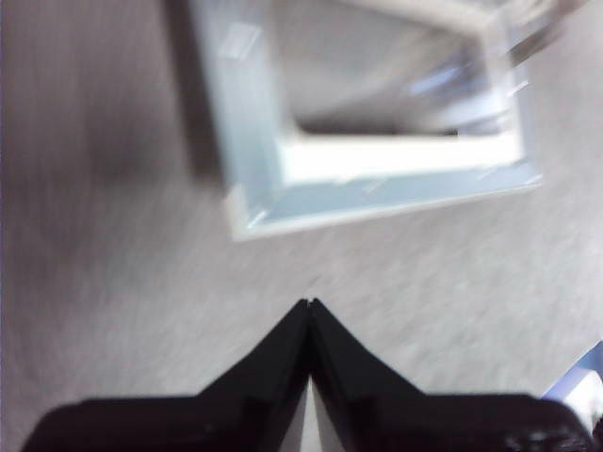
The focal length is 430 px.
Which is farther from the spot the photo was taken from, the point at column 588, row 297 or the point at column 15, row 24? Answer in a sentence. The more distant is the point at column 588, row 297.
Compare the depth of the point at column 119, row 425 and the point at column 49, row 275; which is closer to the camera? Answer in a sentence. The nearer one is the point at column 119, row 425.
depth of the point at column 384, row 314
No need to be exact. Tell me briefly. 30 cm, roughly.
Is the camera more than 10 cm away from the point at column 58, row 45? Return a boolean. true
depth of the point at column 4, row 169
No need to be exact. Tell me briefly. About 16 cm.
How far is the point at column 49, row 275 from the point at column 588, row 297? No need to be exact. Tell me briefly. About 59 cm, straight-line.
